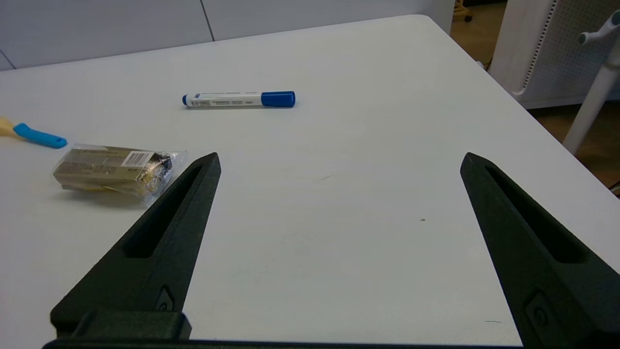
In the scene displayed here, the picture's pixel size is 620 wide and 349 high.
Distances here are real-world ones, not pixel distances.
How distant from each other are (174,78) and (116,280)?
573 mm

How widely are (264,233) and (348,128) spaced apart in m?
0.182

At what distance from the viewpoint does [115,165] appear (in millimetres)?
340

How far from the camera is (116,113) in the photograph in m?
0.499

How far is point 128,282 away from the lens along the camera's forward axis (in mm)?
73

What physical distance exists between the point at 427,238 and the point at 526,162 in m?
0.155

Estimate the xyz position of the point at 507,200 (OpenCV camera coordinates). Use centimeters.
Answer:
(6.2, 0.7, 10.0)

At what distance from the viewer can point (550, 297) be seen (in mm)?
77

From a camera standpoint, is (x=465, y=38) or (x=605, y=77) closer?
(x=605, y=77)

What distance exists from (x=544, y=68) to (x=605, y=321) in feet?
5.189

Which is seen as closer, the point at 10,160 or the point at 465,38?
the point at 10,160

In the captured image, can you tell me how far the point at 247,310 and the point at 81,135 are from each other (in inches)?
15.68

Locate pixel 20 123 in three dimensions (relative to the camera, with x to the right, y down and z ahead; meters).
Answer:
(-0.448, -0.084, 0.480)

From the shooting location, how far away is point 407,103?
1.426 feet

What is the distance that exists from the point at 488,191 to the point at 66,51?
0.846 m

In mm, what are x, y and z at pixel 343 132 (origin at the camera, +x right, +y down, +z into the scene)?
(39, -58, 400)

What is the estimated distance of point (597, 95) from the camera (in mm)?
1026

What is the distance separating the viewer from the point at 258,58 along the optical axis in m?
0.585

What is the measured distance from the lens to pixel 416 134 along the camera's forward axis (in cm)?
38.5

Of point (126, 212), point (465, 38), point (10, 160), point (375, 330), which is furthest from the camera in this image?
point (465, 38)

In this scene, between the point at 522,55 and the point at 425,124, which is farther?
the point at 522,55

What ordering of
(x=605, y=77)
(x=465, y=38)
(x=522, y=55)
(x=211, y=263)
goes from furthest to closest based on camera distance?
(x=465, y=38)
(x=522, y=55)
(x=605, y=77)
(x=211, y=263)

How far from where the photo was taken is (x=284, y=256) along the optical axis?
28.0 cm
